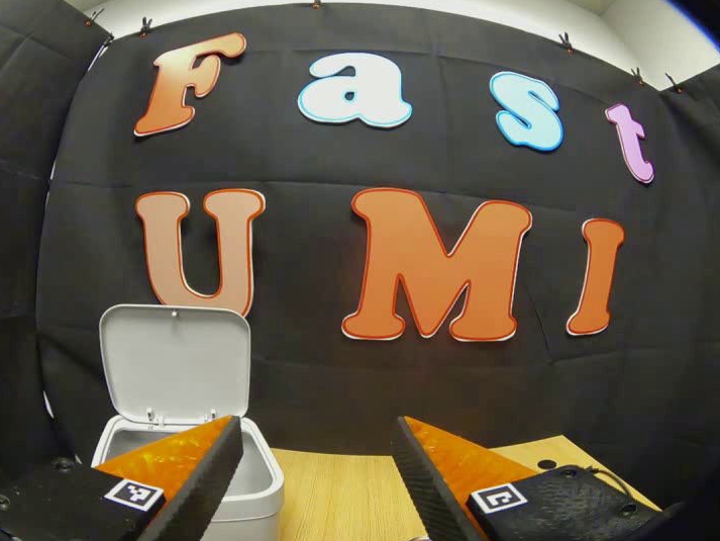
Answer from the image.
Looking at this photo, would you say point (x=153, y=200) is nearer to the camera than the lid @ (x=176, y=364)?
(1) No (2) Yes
(1) No
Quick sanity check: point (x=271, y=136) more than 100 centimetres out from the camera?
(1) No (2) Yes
(1) No
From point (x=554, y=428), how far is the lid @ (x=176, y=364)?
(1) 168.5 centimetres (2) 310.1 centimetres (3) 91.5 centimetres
(3) 91.5 centimetres
